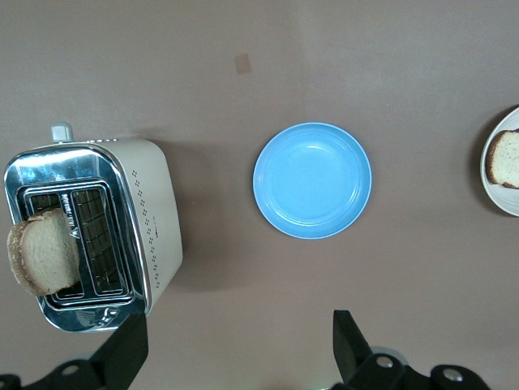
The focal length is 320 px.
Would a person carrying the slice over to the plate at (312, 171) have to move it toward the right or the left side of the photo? right
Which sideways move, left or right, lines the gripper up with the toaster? left
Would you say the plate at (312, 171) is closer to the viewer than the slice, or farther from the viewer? farther
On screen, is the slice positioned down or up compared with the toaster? down
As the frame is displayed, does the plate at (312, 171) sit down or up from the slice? up
